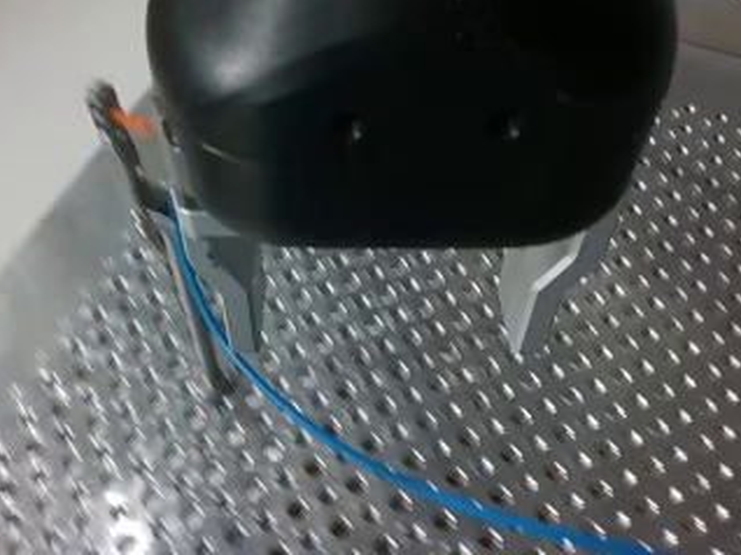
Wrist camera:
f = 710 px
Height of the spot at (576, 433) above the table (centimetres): 0
